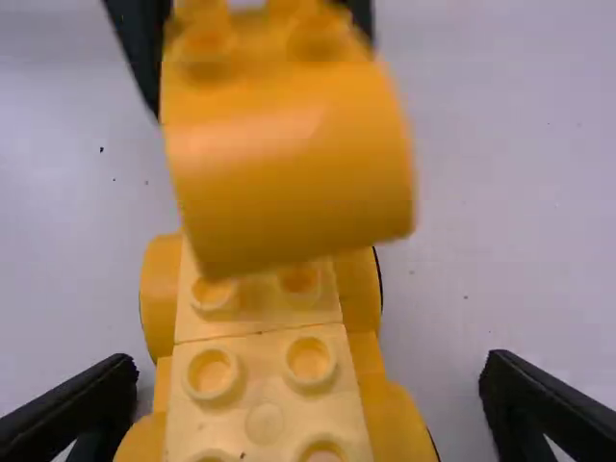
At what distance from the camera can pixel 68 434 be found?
0.227ft

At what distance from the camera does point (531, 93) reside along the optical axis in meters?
0.195

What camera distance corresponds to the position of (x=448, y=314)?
0.116m

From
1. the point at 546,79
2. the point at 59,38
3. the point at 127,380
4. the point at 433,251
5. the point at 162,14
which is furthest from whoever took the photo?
the point at 59,38

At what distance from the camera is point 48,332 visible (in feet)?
0.376

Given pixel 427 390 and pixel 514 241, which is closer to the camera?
pixel 427 390

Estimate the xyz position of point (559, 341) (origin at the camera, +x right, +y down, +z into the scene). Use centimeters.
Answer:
(7.3, 3.1, 10.9)

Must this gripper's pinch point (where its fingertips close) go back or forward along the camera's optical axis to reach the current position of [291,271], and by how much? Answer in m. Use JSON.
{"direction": "back", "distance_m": 0.018}

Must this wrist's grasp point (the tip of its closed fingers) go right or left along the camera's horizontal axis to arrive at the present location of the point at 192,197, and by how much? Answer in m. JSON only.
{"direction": "left", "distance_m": 0.016}

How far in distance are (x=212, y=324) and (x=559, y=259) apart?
0.118 metres

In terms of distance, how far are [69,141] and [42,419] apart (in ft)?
0.498

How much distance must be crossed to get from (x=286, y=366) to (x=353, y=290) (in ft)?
0.102

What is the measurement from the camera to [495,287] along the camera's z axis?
121mm

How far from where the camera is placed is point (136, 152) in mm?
170

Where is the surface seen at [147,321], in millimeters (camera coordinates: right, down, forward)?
(-37, 20, 86)

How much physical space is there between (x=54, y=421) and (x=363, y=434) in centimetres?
5.4

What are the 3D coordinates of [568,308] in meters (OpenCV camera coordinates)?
(0.080, 0.023, 0.116)

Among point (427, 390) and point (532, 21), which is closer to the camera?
point (427, 390)

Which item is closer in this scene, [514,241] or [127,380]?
[127,380]

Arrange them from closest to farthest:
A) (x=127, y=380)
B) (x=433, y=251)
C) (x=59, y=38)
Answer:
1. (x=127, y=380)
2. (x=433, y=251)
3. (x=59, y=38)

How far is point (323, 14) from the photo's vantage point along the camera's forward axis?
6.4 centimetres

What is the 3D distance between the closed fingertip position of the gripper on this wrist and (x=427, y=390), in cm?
3.3

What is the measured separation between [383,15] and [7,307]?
272 millimetres

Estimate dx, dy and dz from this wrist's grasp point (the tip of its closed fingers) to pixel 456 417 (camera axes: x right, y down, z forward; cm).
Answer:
(3.7, 1.2, 0.2)

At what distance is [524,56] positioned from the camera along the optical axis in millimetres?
221

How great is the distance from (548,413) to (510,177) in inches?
4.27

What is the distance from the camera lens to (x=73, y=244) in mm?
136
